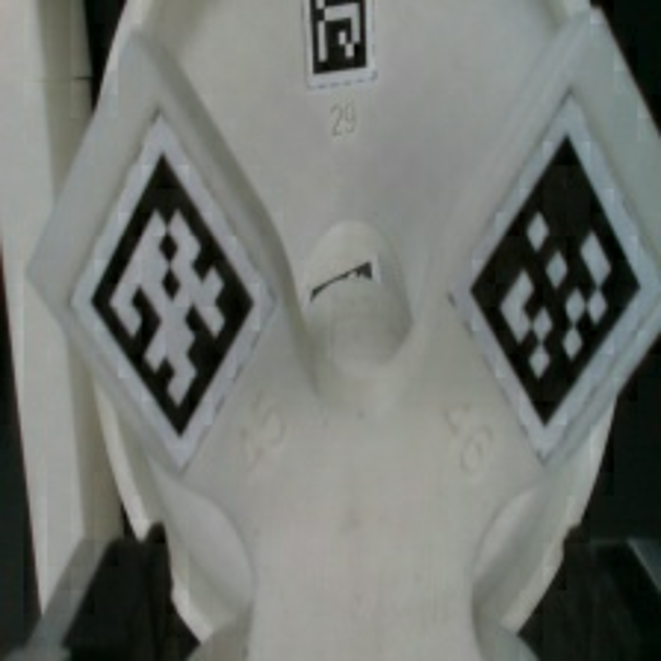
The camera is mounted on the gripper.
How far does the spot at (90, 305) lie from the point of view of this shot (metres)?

0.080 metres

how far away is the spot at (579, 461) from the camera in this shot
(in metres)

0.187 metres

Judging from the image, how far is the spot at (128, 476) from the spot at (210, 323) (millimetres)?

139 millimetres

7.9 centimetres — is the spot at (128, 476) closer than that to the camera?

No

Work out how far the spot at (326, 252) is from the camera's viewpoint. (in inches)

7.0 inches

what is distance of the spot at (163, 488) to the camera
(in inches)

8.0 inches

